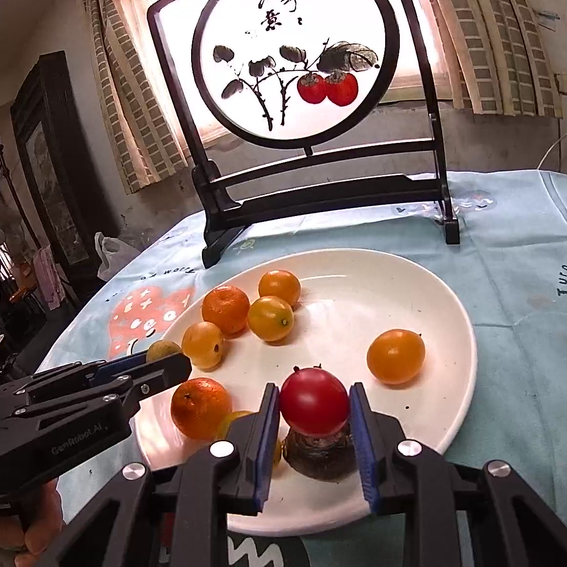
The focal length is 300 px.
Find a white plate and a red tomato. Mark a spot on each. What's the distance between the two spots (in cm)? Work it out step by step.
White plate: at (357, 294), depth ~ 26.9 cm
Red tomato: at (313, 399), depth ~ 10.5 cm
Gap in the image plane ~ 6.2 cm
Depth gap = 26.9 - 10.5 = 16.4 cm
Total distance = sqrt(gap in the image plane**2 + depth gap**2) = sqrt(6.2**2 + 16.4**2) = 17.5 cm
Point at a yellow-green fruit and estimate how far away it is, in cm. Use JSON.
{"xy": [162, 348], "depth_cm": 16.8}
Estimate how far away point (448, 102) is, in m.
0.683
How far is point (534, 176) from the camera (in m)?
0.387
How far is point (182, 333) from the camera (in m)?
0.265
